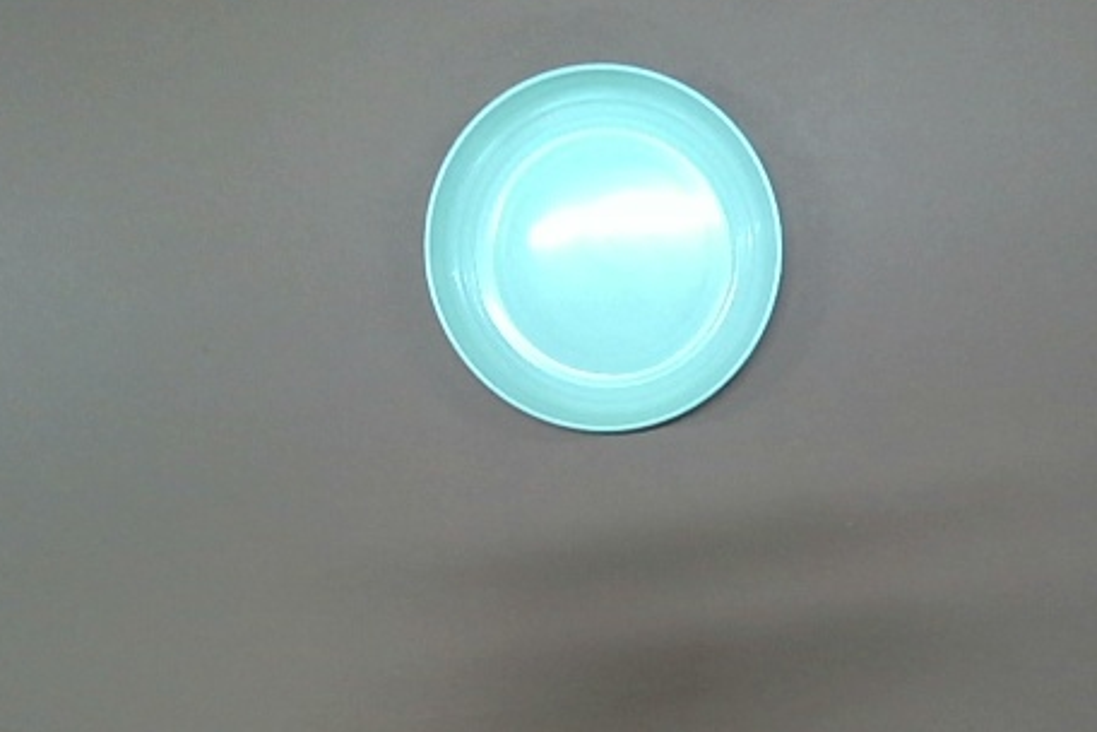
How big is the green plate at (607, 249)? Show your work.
Real size ≈ 19.9 cm
Edge pixels: (603, 63), (603, 432)
Apparent size = 432 - 63 = 369 px
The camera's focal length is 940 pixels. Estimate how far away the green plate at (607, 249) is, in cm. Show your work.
Depth = focal length × real size / apparent size = 940 × 19.9 / 369 = 50.7 cm
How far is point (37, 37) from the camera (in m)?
0.523
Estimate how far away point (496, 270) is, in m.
0.532
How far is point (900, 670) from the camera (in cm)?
57.2
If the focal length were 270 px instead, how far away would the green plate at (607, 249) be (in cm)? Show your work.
Depth = focal length × real size / apparent size = 270 × 19.9 / 369 = 14.6 cm
